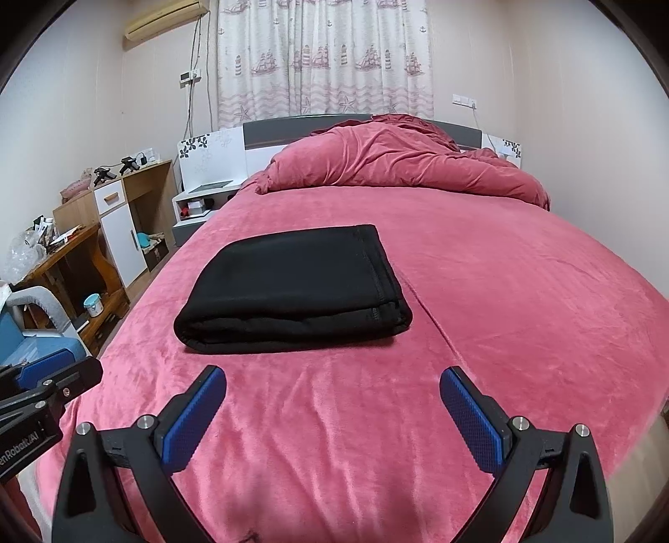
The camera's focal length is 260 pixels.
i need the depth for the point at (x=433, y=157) 1.059 m
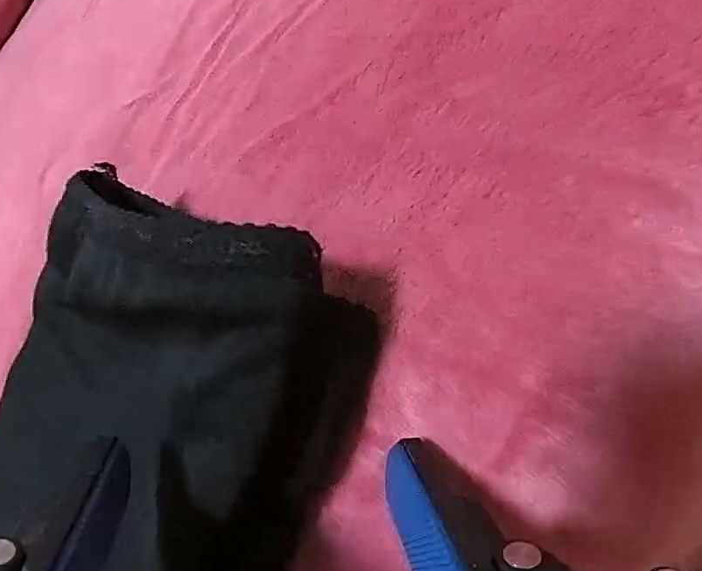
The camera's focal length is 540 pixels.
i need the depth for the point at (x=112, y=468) 0.094 m
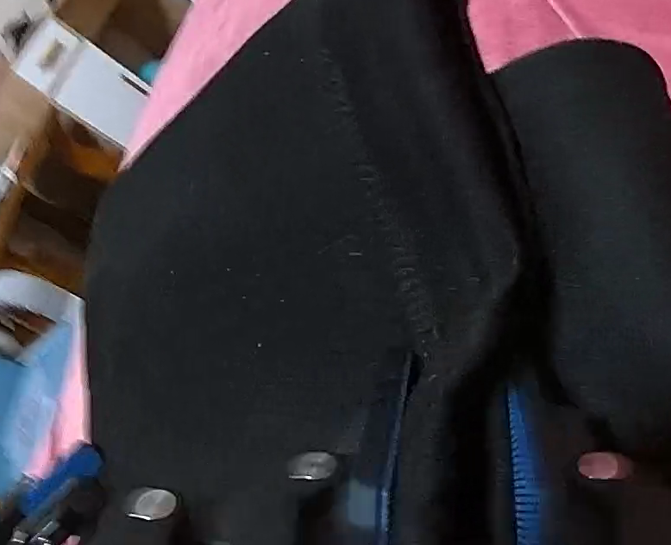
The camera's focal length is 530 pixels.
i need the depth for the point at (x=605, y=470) 0.075 m
